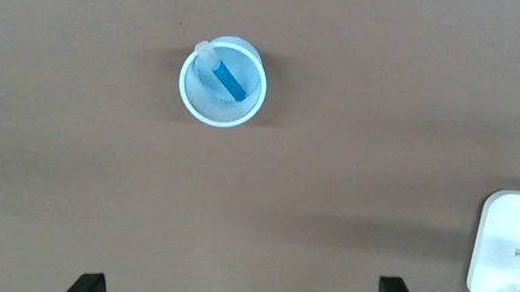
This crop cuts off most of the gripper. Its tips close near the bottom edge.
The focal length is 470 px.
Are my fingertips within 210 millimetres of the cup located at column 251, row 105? No.
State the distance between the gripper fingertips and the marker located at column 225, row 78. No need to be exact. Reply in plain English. Measured at the fingertips, my distance to the marker located at column 225, row 78 is 15 inches.
